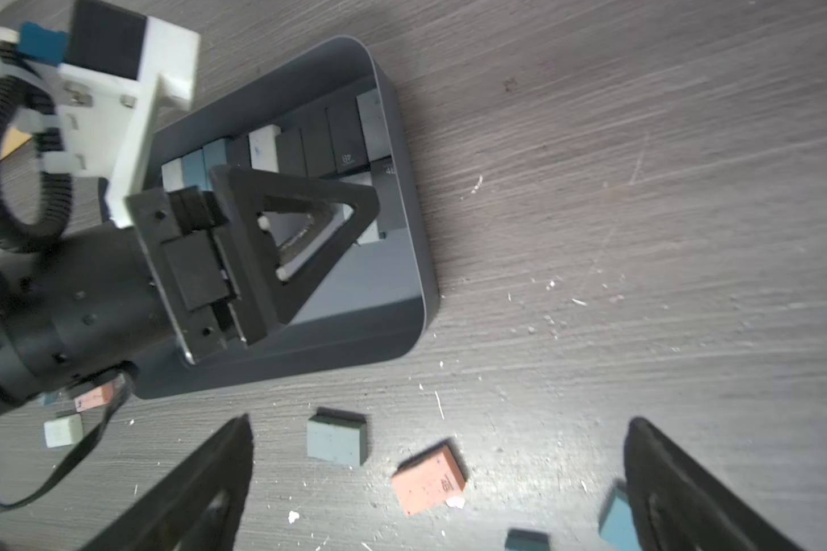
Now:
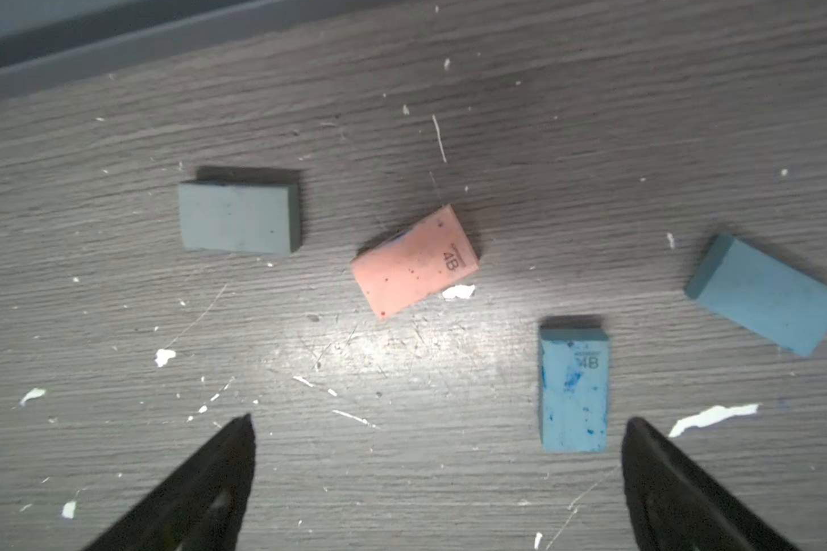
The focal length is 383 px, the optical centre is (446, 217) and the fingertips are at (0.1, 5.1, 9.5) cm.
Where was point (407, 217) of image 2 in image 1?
[423, 449]
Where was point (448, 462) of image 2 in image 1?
out of view
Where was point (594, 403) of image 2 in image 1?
out of view
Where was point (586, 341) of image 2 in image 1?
out of view
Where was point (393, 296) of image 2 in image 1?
[414, 502]
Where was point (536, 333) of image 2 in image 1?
[504, 538]
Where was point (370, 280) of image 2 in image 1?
[401, 491]
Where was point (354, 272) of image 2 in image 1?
[393, 484]
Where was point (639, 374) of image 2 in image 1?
out of view
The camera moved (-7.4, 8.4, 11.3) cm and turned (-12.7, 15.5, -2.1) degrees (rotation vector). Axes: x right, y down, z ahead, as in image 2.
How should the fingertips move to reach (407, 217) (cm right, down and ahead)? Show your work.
In image 1: (423, 449)
Lens distortion: small, but non-square pixels can throw off triangulation
Estimated depth ~ 15.0 cm
Right of the camera = (x - centre x) * depth / focal length = (407 - 446) * 15.0 / 383 = -1.5 cm
Down from the camera = (y - centre y) * depth / focal length = (217 - 217) * 15.0 / 383 = 0.0 cm
From the fingertips = (right, down, depth) - fingertips = (-1.5, 0.0, 15.0) - (0.1, 5.1, 9.5) = (-1.6, -5.1, 5.5) cm
Is that point where the fingertips would close? no
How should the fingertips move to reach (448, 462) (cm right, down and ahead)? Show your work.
In image 1: out of view, so can't triangulate
Estimated depth ~ 16.8 cm
Right of the camera ~ 0.1 cm
Down from the camera ~ 10.1 cm
From the fingertips = (right, down, depth) - fingertips = (0.1, 10.1, 16.8) - (0.1, 5.1, 9.5) = (0.0, 5.0, 7.3) cm
Is that point where the fingertips would close? no
